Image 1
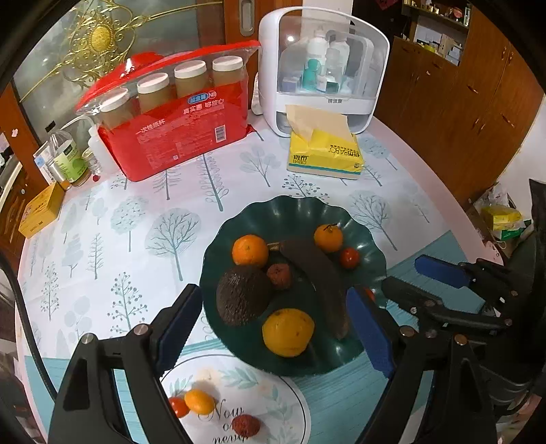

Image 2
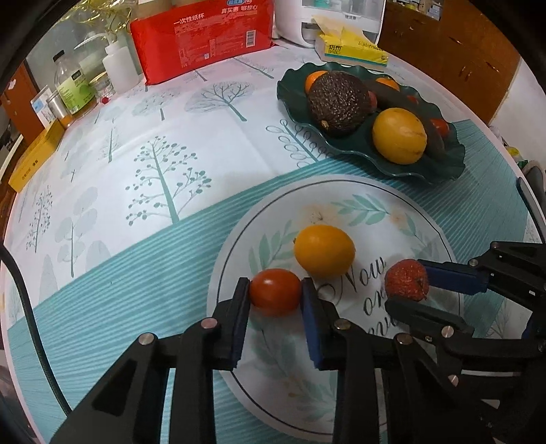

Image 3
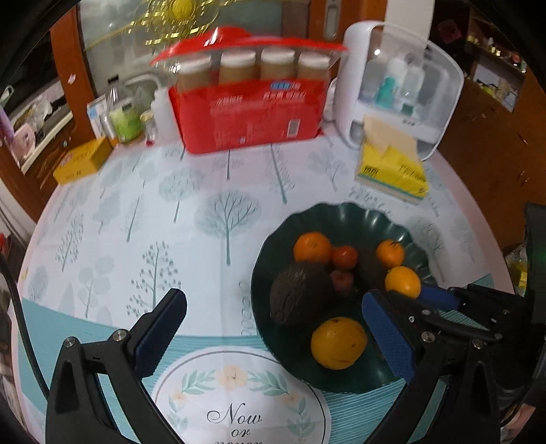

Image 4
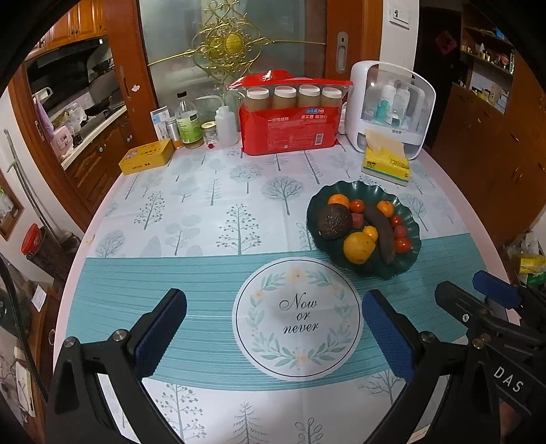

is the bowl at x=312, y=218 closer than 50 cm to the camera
Yes
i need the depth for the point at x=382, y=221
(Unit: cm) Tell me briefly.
Approximately 35.7 cm.
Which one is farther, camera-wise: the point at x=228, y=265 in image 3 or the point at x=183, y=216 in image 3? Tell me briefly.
The point at x=183, y=216 in image 3 is more distant.
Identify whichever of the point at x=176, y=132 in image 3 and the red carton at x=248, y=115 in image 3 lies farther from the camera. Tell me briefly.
The point at x=176, y=132 in image 3.
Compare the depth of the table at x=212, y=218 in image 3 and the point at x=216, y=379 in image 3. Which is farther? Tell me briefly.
The table at x=212, y=218 in image 3 is deeper.
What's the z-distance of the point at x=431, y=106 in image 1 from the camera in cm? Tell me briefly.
Depth: 110.7 cm.
